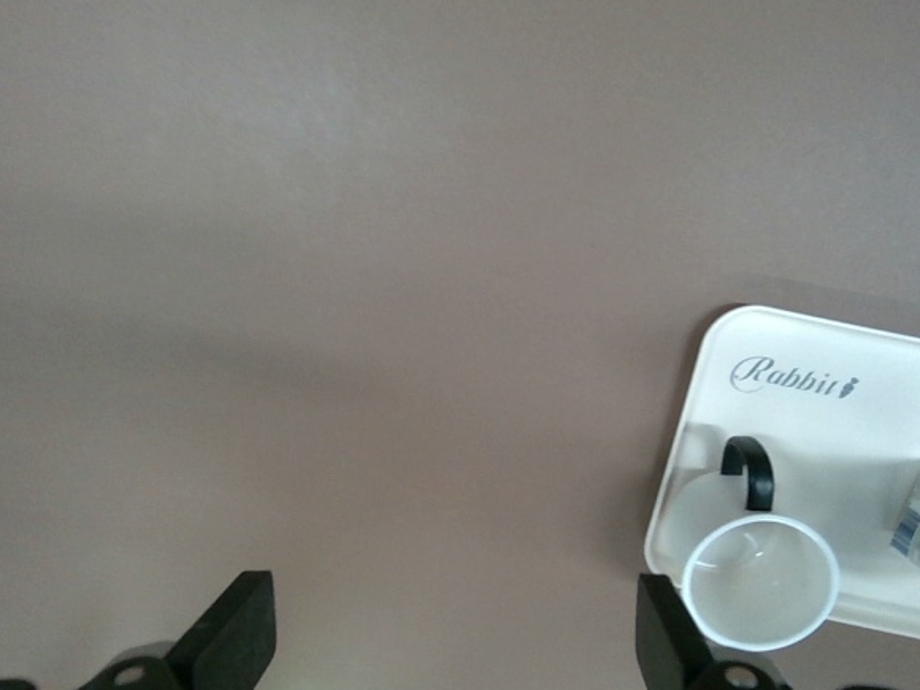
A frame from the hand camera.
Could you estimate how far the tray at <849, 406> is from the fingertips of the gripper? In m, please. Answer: Looks like 0.382 m.
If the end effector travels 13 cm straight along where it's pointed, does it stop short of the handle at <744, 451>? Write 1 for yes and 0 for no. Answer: 1
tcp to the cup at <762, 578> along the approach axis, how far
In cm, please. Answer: Approximately 28.2 cm.
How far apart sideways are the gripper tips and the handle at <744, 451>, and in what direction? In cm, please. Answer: About 17.2 cm right, I think.
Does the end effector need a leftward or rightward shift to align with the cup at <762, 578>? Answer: right
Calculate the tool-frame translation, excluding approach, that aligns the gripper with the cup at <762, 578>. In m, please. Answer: Move 0.210 m right and 0.114 m down.
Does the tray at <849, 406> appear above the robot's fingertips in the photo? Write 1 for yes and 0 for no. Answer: 1.
